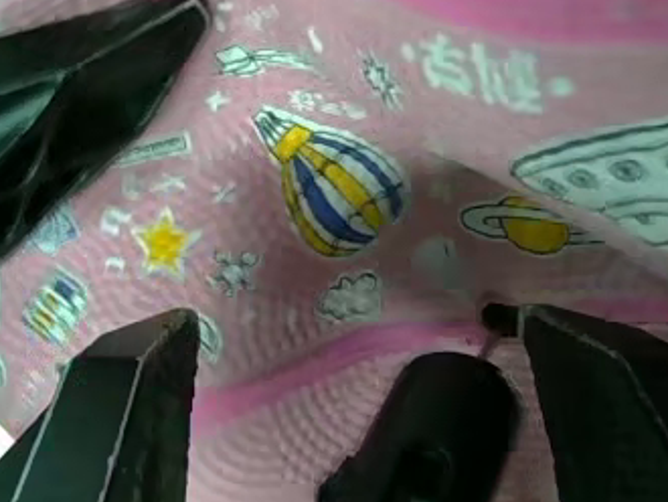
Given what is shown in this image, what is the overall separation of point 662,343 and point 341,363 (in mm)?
59

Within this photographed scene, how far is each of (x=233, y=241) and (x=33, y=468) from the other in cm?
6.2

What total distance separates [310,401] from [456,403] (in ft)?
0.112

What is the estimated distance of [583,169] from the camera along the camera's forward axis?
0.075 m

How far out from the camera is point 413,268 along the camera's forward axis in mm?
121

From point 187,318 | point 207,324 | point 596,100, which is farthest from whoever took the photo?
point 207,324

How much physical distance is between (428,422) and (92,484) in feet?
0.164

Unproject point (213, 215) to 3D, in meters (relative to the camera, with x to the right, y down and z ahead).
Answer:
(-0.018, -0.005, 0.118)

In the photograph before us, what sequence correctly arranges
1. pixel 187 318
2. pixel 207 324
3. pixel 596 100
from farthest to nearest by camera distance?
1. pixel 207 324
2. pixel 187 318
3. pixel 596 100

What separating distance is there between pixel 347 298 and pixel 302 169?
2.2 cm

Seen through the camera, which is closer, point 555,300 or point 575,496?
point 575,496

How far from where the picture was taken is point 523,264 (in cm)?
11.5

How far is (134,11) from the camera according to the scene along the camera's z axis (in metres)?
0.096

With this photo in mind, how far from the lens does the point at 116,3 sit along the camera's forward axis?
95 millimetres

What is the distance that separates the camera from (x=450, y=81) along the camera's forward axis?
3.08 inches

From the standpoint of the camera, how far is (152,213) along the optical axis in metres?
0.120

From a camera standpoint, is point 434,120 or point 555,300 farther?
point 555,300

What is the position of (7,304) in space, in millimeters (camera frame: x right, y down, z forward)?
(-53, 9, 125)

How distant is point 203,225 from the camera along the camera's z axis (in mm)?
119

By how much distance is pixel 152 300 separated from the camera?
0.404 ft

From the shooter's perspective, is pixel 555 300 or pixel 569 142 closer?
pixel 569 142

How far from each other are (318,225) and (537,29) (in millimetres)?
57

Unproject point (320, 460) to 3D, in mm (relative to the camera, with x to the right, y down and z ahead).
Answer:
(-2, 34, 126)
